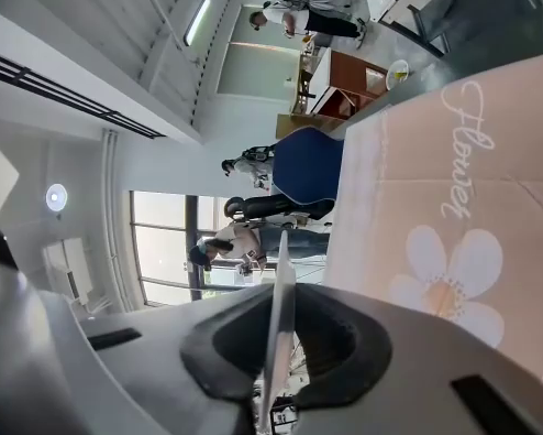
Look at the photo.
> Tell me the distance from the camera to point (x=179, y=221). No need to be exact.
Roughly 3.9 m
> Check whether point (x=322, y=185) lies at a greater depth than point (x=246, y=72).
No
> Which is closest to the camera between point (x=219, y=124) and point (x=435, y=227)?
Point (x=435, y=227)
> Is point (x=252, y=90) or point (x=436, y=289) the nearer one?
Point (x=436, y=289)
> Point (x=179, y=221) from point (x=252, y=90), distance? No need to be exact.
Roughly 3.5 m
